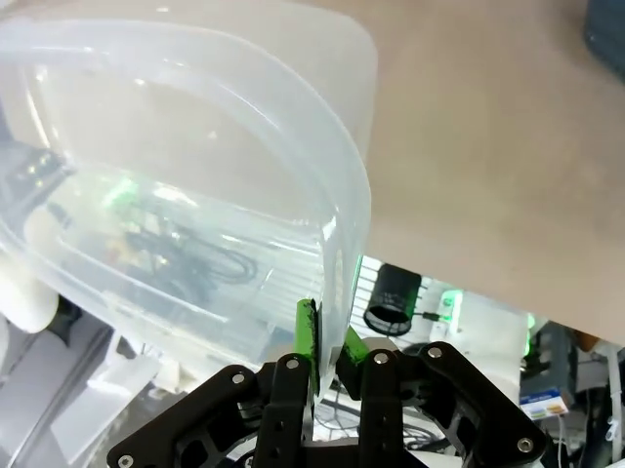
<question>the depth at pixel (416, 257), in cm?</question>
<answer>37.9 cm.</answer>
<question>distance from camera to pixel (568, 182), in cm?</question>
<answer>25.8 cm.</answer>
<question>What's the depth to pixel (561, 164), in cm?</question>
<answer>25.2 cm.</answer>
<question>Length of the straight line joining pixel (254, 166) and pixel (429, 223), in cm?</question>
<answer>18.0 cm.</answer>
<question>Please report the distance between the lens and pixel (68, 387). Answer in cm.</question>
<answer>218.4 cm.</answer>
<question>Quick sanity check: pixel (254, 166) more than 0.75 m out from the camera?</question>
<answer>No.</answer>
